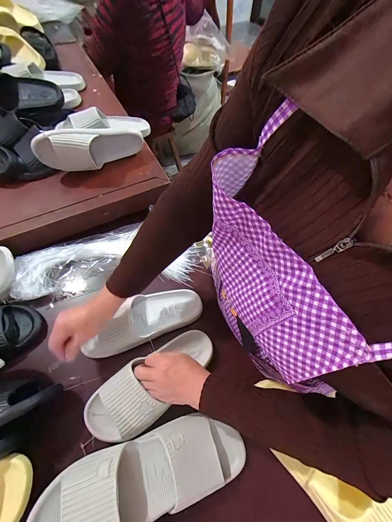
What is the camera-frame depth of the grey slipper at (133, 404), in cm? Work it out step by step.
Edge pixels: (91, 434), (207, 335)
Actual size across the line of sight: about 28.2 cm
Apparent size = sqrt((207 - 91)^2 + (434 - 335)^2) = 153 px
Focal length: about 230 px
Depth = focal length * actual size / apparent size = 230 * 28.2 / 153 = 42.4 cm
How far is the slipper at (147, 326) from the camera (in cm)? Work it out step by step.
Edge pixels: (81, 347), (199, 297)
Actual size across the line of sight: about 26.9 cm
Apparent size = sqrt((199 - 81)^2 + (347 - 297)^2) = 128 px
Depth = focal length * actual size / apparent size = 230 * 26.9 / 128 = 48.3 cm
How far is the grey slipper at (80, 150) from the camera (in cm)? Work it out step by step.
Edge pixels: (31, 149), (143, 147)
Actual size across the line of sight: about 27.9 cm
Apparent size = sqrt((143 - 31)^2 + (149 - 147)^2) = 112 px
Depth = focal length * actual size / apparent size = 230 * 27.9 / 112 = 57.3 cm
